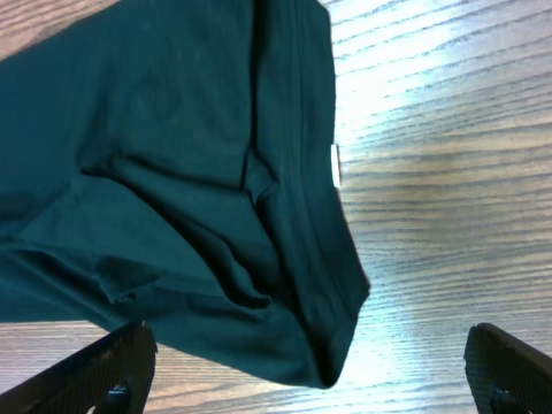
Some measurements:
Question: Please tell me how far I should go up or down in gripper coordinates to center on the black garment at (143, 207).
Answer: Down: 35mm

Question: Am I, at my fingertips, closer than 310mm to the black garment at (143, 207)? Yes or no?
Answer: Yes

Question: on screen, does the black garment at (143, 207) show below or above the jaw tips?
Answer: Above

